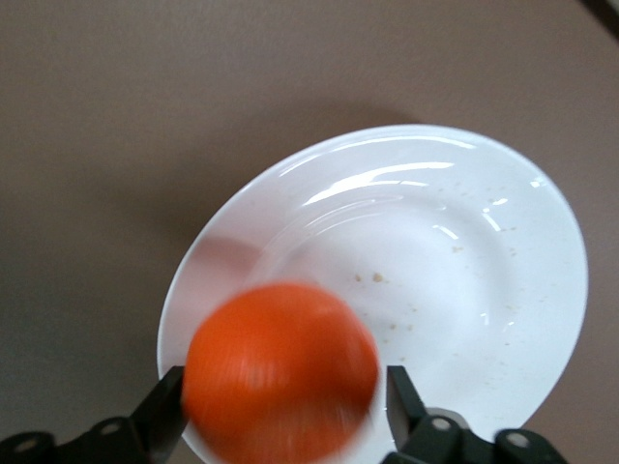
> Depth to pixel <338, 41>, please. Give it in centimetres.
Around 17.1 centimetres.
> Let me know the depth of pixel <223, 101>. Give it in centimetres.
Pixel <223, 101> sits about 17.1 centimetres away.
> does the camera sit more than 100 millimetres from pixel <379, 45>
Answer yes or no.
Yes
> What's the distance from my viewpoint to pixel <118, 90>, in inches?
6.3 inches, roughly.
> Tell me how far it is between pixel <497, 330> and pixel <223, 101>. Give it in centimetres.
Approximately 19.2 centimetres.
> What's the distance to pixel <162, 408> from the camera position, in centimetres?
12.4 centimetres, roughly.
